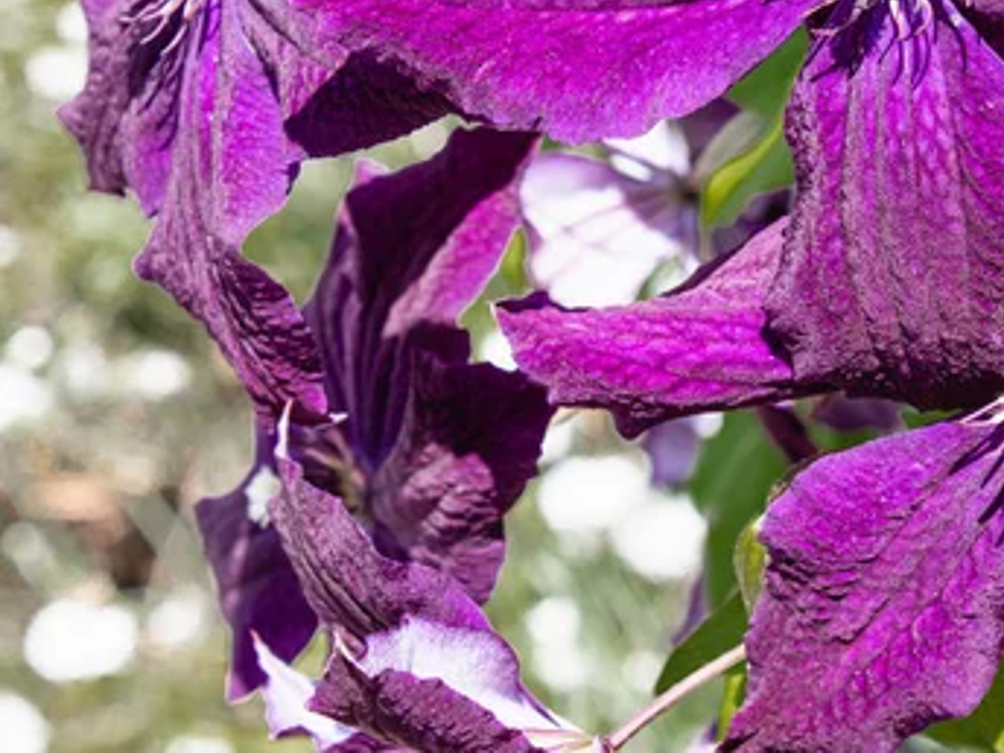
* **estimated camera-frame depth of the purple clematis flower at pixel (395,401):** 405 mm
